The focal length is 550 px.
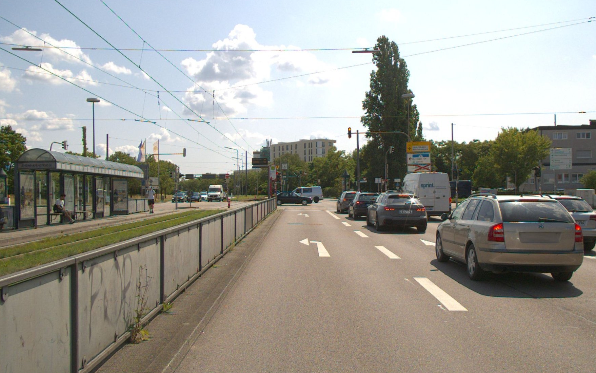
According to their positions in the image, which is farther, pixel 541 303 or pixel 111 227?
pixel 111 227

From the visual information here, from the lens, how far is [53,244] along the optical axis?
54.9 feet

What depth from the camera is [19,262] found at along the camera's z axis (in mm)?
11867

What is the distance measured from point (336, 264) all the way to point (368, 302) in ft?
12.6

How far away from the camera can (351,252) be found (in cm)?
1356

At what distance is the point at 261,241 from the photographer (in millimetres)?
15690

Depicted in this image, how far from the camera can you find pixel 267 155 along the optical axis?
1342 inches

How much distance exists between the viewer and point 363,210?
29.5 meters

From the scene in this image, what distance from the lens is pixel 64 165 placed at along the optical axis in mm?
22875

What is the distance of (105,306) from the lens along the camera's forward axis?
14.7 ft

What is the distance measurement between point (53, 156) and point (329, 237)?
12.0 metres

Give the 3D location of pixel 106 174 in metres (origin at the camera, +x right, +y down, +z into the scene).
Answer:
(-11.01, -0.64, 31.81)

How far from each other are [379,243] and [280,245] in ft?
9.45

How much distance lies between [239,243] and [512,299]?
8.21 metres

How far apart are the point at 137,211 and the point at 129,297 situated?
32.2 meters

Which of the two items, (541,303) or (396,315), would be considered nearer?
(396,315)

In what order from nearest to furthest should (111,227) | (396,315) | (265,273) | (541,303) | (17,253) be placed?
(396,315)
(541,303)
(265,273)
(17,253)
(111,227)

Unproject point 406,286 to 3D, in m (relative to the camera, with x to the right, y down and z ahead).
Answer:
(1.76, 1.54, 8.81)

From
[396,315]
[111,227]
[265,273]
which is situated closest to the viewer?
[396,315]

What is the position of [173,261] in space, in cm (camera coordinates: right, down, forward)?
(-158, 90, 700)

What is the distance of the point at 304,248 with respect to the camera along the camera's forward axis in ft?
46.8

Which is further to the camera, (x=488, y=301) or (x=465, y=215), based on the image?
(x=465, y=215)

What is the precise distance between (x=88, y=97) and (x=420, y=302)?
2520 inches
